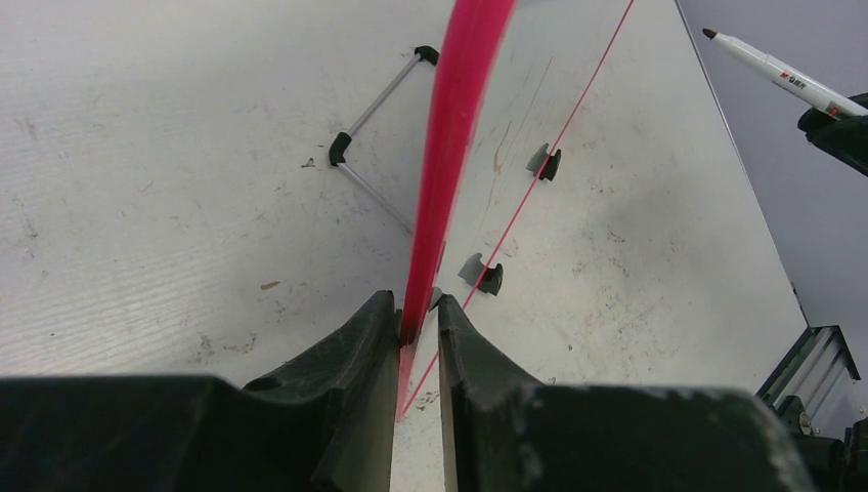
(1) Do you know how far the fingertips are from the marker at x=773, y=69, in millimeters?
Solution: around 224mm
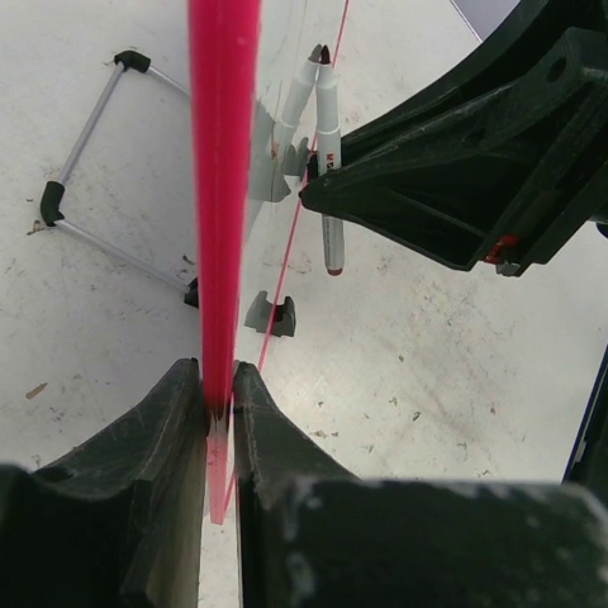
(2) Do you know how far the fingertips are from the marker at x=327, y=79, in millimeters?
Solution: around 130mm
